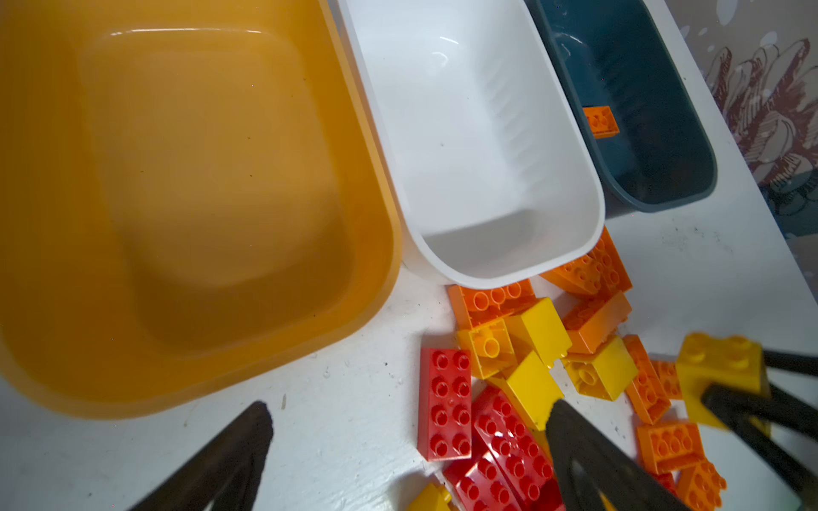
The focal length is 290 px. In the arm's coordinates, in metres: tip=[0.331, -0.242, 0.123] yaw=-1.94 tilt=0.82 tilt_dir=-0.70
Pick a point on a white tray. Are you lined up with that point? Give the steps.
White tray: pixel (498, 190)
Where the gripper would land if lowered straight down: (354, 376)
Offset right in the picture ≈ 0.125 m
Offset up in the picture ≈ 0.146 m
Picture right, in the arm's axes = (cos(yaw), sin(yaw)) = (cos(-1.94), sin(-1.94)) = (-0.361, -0.933)
Picture up, in the arm's axes = (-sin(yaw), cos(yaw)) = (0.933, -0.361)
Move = offset right × picture right + offset up × picture up = 0.125 × (-0.361, -0.933) + 0.146 × (0.933, -0.361) = (0.091, -0.169) m
New position = tip + move = (0.331, -0.242) + (0.091, -0.169) = (0.422, -0.411) m
Length of the move = √(0.091² + (-0.169)²) = 0.192 m
Lined up (within 0.02 m)? 0.192 ≥ 0.02, so no
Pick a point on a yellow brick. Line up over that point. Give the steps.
Yellow brick: pixel (603, 373)
Where the gripper would land if lowered straight down: (354, 376)
Offset right in the picture ≈ 0.185 m
Offset up in the picture ≈ -0.002 m
Picture right, in the arm's axes = (cos(yaw), sin(yaw)) = (cos(-1.94), sin(-1.94)) = (-0.361, -0.933)
Picture up, in the arm's axes = (-sin(yaw), cos(yaw)) = (0.933, -0.361)
Move = offset right × picture right + offset up × picture up = 0.185 × (-0.361, -0.933) + (-0.002) × (0.933, -0.361) = (-0.069, -0.172) m
New position = tip + move = (0.331, -0.242) + (-0.069, -0.172) = (0.262, -0.414) m
Length of the move = √((-0.069)² + (-0.172)²) = 0.185 m
Already lined up (within 0.02 m)? 0.185 ≥ 0.02, so no
